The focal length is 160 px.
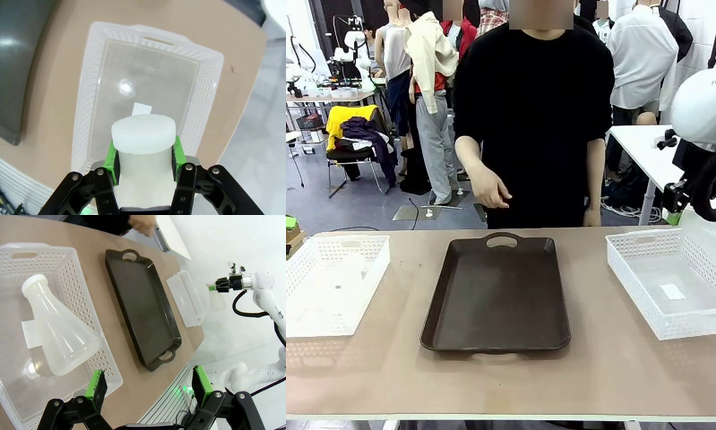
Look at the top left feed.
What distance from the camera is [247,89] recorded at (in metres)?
0.321

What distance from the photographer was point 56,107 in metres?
0.317

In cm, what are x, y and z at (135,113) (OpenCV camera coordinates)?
(-1.5, 0.4, 32.4)

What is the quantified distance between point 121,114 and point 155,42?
0.153m

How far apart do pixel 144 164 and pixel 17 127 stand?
374mm

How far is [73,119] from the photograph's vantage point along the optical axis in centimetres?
32.6

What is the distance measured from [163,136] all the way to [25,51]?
354 millimetres

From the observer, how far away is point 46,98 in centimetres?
31.0

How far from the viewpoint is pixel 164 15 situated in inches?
11.02

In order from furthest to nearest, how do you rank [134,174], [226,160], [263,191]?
[226,160], [263,191], [134,174]

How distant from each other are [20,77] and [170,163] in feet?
1.193

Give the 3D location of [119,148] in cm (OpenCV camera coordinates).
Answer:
(-1.9, 2.8, 12.4)

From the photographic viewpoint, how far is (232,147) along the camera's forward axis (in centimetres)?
108.9

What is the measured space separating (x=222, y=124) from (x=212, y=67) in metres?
0.149

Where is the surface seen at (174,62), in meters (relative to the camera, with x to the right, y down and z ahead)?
(0.060, -0.095, 0.302)

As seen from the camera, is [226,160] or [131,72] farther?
[226,160]

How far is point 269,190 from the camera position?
631 mm

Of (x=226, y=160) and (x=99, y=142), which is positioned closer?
(x=99, y=142)

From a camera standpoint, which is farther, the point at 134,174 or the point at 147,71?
the point at 147,71

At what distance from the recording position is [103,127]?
0.329 m

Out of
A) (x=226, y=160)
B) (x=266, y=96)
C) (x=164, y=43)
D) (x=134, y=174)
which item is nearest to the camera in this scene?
(x=134, y=174)

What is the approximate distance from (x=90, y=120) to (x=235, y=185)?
0.293 m

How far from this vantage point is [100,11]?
0.272 meters
